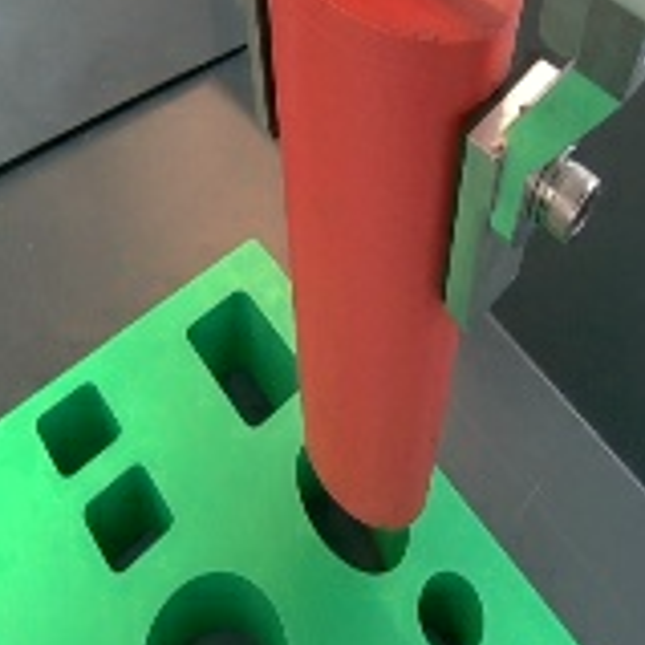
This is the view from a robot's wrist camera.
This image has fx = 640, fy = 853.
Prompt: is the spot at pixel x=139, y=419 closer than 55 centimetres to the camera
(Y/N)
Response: Y

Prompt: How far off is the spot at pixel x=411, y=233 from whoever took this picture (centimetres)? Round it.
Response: 13 centimetres

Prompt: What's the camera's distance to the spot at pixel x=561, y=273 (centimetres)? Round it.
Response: 35 centimetres

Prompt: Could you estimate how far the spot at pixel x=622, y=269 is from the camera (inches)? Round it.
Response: 13 inches

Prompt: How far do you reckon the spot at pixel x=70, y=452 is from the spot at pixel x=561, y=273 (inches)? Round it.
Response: 10 inches

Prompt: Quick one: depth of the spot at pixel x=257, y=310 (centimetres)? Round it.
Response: 31 centimetres

